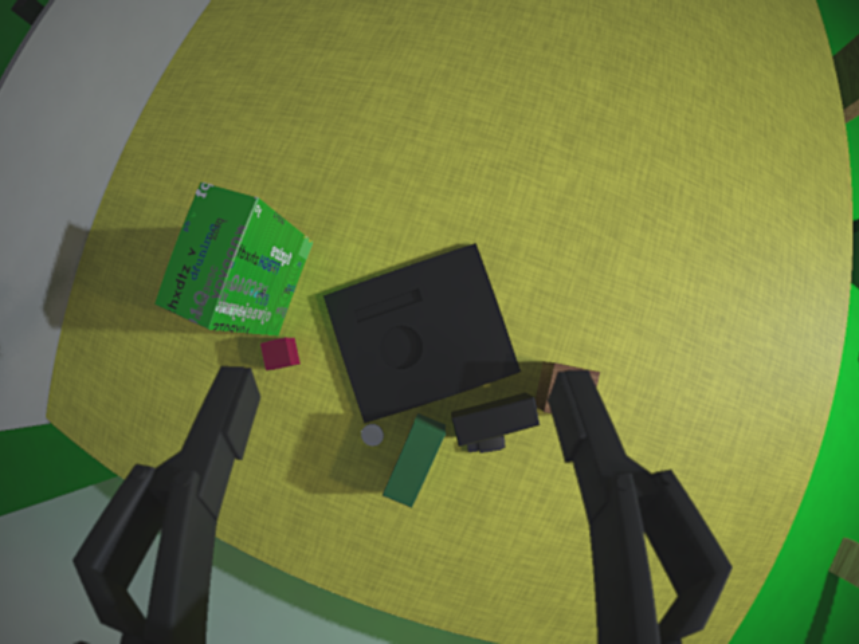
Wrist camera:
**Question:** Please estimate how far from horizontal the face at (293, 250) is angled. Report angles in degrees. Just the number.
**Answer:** 90

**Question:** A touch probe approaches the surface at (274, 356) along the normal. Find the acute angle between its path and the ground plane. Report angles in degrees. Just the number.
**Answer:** 90

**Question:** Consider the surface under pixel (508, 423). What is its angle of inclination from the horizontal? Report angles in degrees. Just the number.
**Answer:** 0

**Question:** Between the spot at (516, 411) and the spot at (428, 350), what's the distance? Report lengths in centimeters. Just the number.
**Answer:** 11

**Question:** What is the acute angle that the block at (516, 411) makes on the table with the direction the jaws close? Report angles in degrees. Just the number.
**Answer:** 15

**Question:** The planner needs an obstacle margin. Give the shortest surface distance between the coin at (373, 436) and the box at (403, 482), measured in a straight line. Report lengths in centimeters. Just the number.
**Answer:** 2

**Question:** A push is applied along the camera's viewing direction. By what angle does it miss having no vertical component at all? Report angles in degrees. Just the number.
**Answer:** 86

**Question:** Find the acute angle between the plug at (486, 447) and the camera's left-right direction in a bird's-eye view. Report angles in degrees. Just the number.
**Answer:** 8

